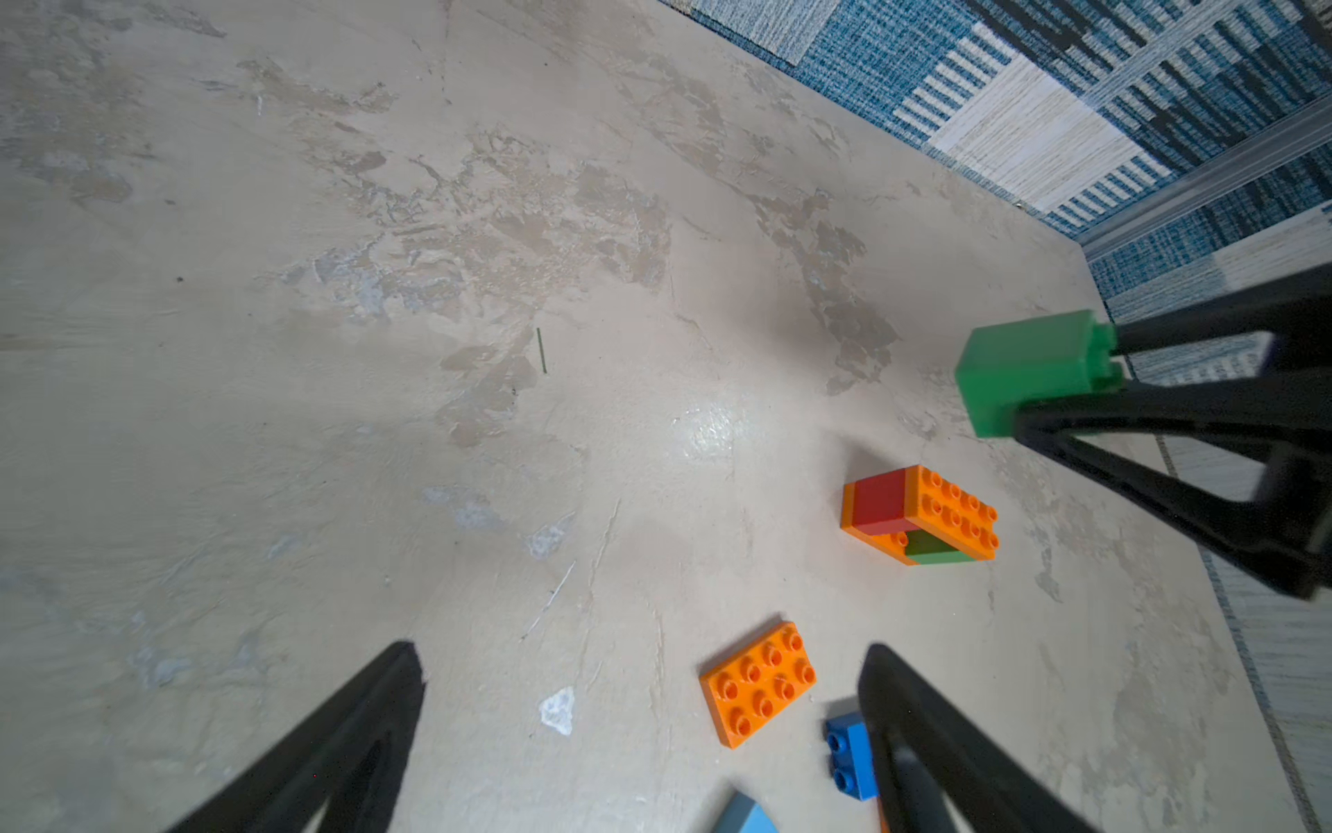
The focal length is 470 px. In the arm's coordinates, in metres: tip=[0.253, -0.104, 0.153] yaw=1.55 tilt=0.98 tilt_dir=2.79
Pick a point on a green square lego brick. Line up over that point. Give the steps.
Green square lego brick: pixel (1031, 366)
Going straight down, the gripper lands at: (515, 651)
Error right in the picture ≈ 0.150 m
Error up in the picture ≈ 0.089 m
Picture right, in the arm's axes = (cos(yaw), sin(yaw)) = (cos(1.55), sin(1.55)) = (0.021, 1.000)
Picture up, in the arm's axes = (-sin(yaw), cos(yaw)) = (-1.000, 0.021)
Move = error right * picture right + error up * picture up = 0.150 * (0.021, 1.000) + 0.089 * (-1.000, 0.021) = (-0.086, 0.152) m
Goal = tip + move = (0.253, -0.104) + (-0.086, 0.152) = (0.167, 0.048) m
Length of the move = sqrt((-0.086)^2 + 0.152^2) = 0.175 m
Lined up before moving (within 0.02 m)? 0.175 >= 0.02, so no
